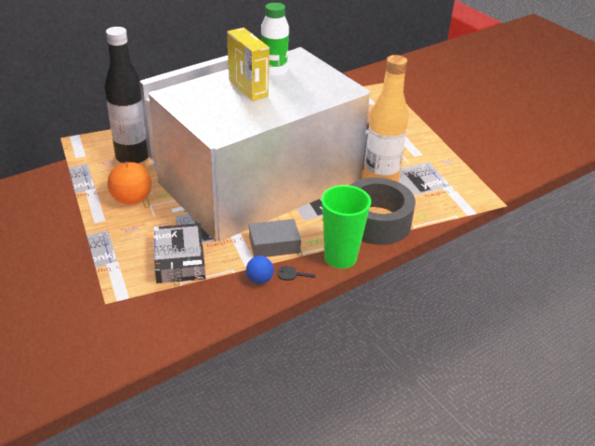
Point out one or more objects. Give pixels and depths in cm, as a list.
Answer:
- box (248, 63): 105.8 cm
- block (274, 238): 106.5 cm

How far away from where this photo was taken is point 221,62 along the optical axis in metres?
1.216

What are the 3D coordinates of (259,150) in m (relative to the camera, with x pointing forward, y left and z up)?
(1.041, 0.054, 0.104)

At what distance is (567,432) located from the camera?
1926mm

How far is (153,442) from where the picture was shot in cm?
185.8

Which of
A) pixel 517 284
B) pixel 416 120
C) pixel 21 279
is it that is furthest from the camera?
pixel 517 284

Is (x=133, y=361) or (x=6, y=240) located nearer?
(x=133, y=361)

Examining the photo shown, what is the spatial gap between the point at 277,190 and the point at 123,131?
0.960ft

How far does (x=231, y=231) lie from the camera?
3.606ft

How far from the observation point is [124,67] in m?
1.143

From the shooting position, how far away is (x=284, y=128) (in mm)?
1047

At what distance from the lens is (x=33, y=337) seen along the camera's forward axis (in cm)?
93.7

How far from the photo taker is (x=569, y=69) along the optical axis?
1.578 m

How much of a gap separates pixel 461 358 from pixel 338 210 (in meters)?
1.212

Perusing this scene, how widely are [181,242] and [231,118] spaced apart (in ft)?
0.636

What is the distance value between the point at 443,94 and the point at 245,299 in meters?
0.703

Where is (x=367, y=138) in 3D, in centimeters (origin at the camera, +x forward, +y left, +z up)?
(117.0, -11.4, 13.7)

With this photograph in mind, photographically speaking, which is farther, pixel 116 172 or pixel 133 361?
pixel 116 172
